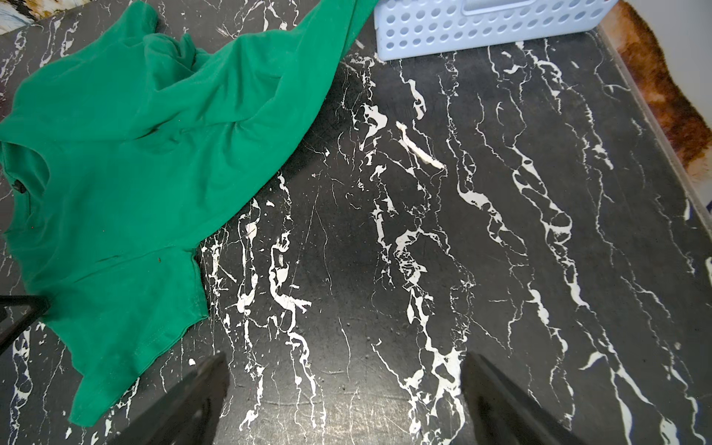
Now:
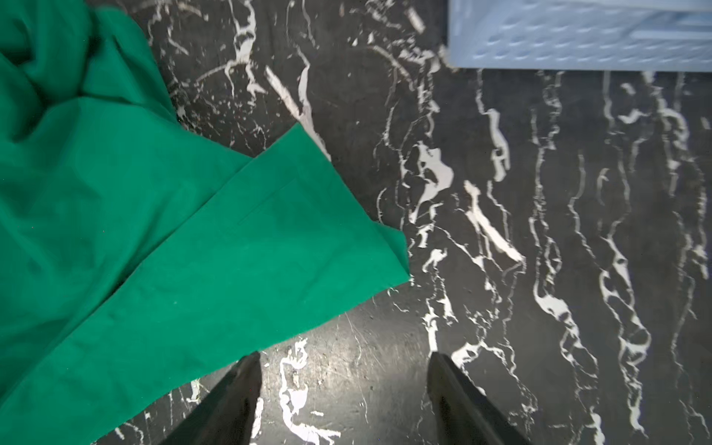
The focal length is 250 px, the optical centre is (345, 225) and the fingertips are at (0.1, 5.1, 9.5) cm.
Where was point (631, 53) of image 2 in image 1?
[484, 28]
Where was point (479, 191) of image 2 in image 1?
[406, 126]
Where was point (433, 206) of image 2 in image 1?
[375, 139]
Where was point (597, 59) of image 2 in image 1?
[468, 37]
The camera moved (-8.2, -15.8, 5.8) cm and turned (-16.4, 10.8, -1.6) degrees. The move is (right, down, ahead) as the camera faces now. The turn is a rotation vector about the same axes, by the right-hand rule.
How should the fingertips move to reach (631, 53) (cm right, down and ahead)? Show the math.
Match in image 1: (484, 28)
Lens distortion: small
Without the rotation = (484, 28) rotated by (16.4, -10.8, 1.6) degrees = (468, -89)
Parallax in x = 468 - 631 = -163 px
Pixels from centre = 468 - 345 = 123 px
Depth = (focal length * move right - pixels from centre * move ahead) / parallax = (250 * (-8.2) - 123 * 5.8) / (-163) = (-2050 - 713.4) / (-163) = -2763.4 / (-163) = 17.0 cm
Right of the camera ~ 19.5 cm
Down from the camera ~ -11.0 cm
From the fingertips = (right, down, depth) - fingertips = (19.5, -11.0, 17.0) - (0.1, 5.1, 9.5) = (19.4, -16.1, 7.5) cm
If I closed now, would that point be between the fingertips? no
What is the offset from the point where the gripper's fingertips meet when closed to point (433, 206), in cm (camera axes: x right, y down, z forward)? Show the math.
Match in image 1: (375, 139)
Lens distortion: small
Without the rotation = (375, 139) rotated by (16.4, -10.8, 1.6) degrees = (332, 49)
Parallax in y = 49 - 206 = -157 px
Pixels from centre = 49 - 225 = -176 px
Depth = (focal length * move down - pixels from centre * move ahead) / parallax = (250 * (-15.8) - (-176) * 5.8) / (-157) = (-3950 - (-1020.8)) / (-157) = -2929.2 / (-157) = 18.7 cm
Right of the camera = (x - centre x) * depth / focal length = (433 - 345) * 18.7 / 250 = 6.6 cm
Down from the camera = (y - centre y) * depth / focal length = (206 - 225) * 18.7 / 250 = -1.4 cm
From the fingertips = (right, down, depth) - fingertips = (6.6, -1.4, 18.7) - (0.1, 5.1, 9.5) = (6.5, -6.5, 9.2) cm
If I closed now, would that point be between the fingertips? no
